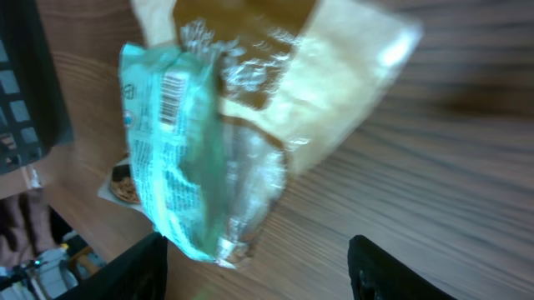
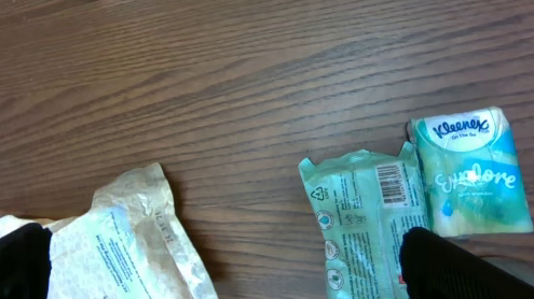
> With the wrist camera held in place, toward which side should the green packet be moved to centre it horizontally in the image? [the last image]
left
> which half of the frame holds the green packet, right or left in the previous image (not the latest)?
left
